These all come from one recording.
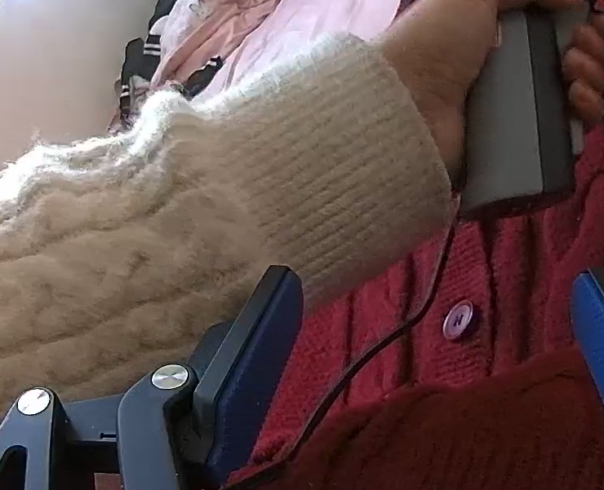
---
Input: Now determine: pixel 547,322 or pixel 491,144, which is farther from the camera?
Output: Of pixel 547,322 and pixel 491,144, the more distant from the viewpoint is pixel 547,322.
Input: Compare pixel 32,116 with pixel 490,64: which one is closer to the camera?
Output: Of pixel 32,116 and pixel 490,64, nearest the camera position is pixel 490,64.
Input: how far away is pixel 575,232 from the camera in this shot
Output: The z-distance from the camera to pixel 575,232 is 210 millimeters.
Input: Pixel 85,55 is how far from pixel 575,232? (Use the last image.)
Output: Taking depth into account, pixel 575,232 and pixel 85,55 are 1425 millimeters apart.
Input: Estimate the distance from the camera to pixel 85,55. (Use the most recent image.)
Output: The distance from the camera to pixel 85,55 is 1291 millimeters.
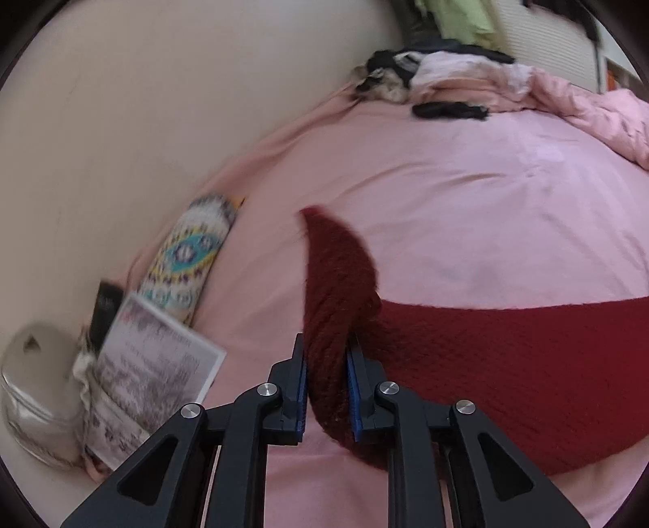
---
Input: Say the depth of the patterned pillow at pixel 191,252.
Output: The image puts the patterned pillow at pixel 191,252 at a depth of 259 millimeters.
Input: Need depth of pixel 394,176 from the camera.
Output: Pixel 394,176 sits 317 millimeters from the camera.
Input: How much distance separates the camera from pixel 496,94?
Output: Measured from the camera, pixel 496,94 is 442 millimeters away.
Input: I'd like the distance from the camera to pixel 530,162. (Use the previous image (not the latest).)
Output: The depth at pixel 530,162 is 139 millimeters.
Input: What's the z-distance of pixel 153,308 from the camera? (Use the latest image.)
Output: The z-distance from the camera to pixel 153,308 is 211 millimeters.
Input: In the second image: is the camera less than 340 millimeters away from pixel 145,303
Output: Yes.
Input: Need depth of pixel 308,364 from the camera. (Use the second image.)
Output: The z-distance from the camera to pixel 308,364 is 93 millimeters.
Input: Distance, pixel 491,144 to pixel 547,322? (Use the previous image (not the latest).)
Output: Pixel 491,144 and pixel 547,322 sit about 98 millimeters from each other.
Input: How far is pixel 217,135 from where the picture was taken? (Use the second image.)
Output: The distance from the camera to pixel 217,135 comes out to 348 millimeters.
